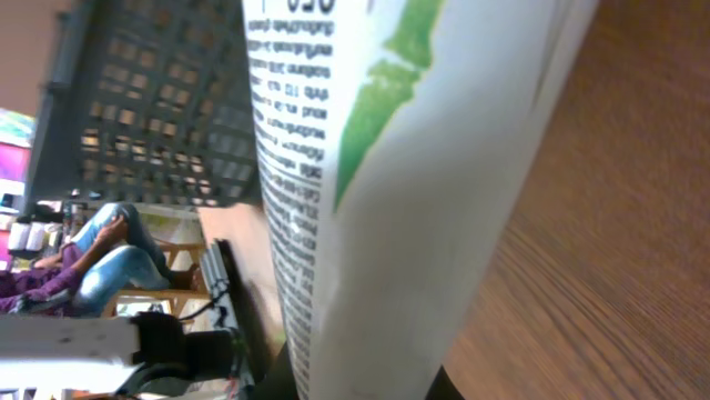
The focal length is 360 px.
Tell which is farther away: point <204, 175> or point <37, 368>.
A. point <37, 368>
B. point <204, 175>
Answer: B
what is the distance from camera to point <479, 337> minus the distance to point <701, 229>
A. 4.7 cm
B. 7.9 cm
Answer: B
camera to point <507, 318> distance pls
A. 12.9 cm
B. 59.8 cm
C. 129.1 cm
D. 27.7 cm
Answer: D
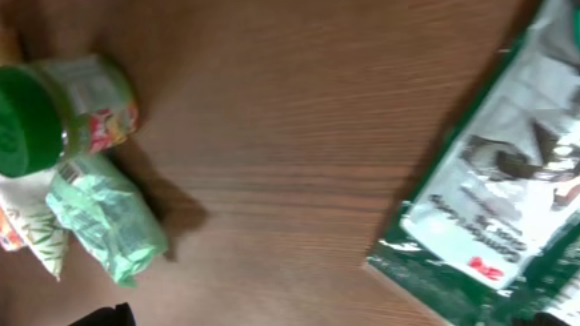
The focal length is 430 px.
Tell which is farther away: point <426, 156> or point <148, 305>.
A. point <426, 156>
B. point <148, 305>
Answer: B
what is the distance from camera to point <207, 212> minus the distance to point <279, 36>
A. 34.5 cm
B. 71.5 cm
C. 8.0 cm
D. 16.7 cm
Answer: C
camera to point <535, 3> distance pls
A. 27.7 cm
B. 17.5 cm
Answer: B
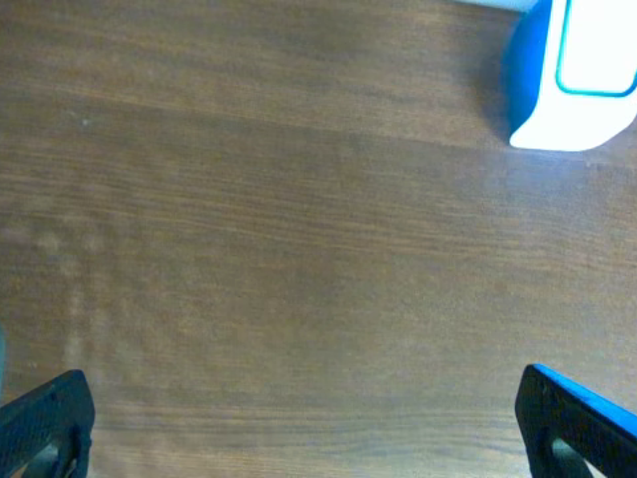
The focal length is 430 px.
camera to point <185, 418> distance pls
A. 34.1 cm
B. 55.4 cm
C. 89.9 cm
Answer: A
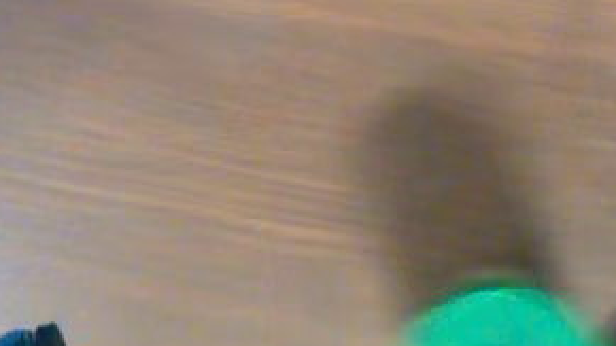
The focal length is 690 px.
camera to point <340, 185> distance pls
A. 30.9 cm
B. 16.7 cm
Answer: A
